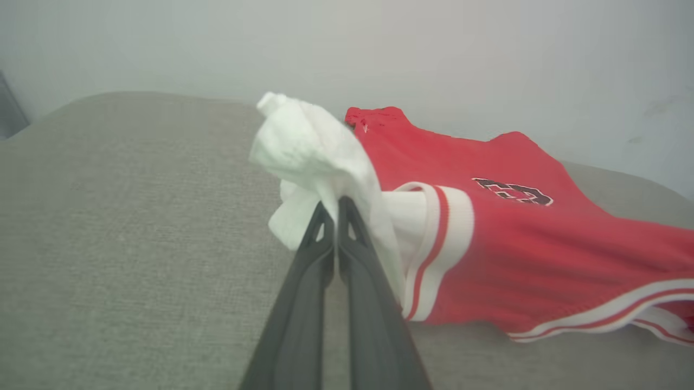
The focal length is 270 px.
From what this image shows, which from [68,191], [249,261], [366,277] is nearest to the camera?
[366,277]

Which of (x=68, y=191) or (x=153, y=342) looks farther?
(x=68, y=191)

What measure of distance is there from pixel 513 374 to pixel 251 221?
21.9 centimetres

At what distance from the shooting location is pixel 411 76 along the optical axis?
20.71 inches

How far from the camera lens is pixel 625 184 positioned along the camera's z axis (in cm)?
41.1

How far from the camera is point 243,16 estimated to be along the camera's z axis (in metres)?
0.46

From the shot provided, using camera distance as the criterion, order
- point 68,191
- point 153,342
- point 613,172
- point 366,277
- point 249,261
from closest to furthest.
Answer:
point 366,277 → point 153,342 → point 249,261 → point 68,191 → point 613,172

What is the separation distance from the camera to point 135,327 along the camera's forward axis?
0.500 ft

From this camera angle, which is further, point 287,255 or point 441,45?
point 441,45

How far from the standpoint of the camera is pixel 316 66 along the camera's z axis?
51.4 centimetres

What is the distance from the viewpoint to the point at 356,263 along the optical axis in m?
0.07

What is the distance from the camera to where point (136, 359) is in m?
0.14

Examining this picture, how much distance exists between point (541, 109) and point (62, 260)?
77.2 centimetres

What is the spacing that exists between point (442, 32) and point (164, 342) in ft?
1.85

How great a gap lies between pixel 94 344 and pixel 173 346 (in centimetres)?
4.4

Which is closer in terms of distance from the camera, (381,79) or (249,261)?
(249,261)

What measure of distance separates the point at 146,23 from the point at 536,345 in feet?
2.29

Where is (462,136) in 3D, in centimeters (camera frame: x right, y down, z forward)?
(27.1, -11.2, 61.4)

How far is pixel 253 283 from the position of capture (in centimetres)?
18.4

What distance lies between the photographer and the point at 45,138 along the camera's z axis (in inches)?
10.69

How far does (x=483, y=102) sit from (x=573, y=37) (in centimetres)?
18.7

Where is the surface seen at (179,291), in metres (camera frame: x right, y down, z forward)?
(-0.108, 0.070, 0.171)

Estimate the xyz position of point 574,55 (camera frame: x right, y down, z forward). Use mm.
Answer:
(447, -251, 498)
